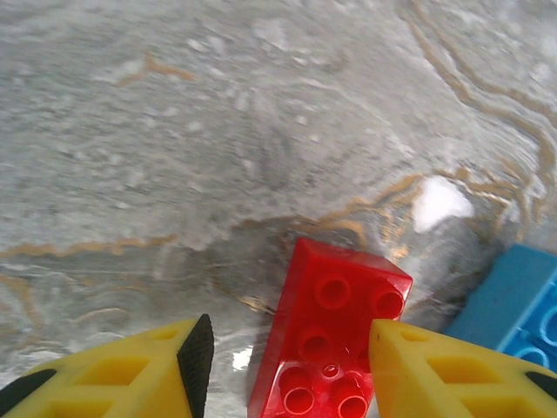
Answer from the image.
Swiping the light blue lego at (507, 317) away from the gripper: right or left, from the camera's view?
right
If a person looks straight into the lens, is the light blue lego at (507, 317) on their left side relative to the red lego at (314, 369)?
yes
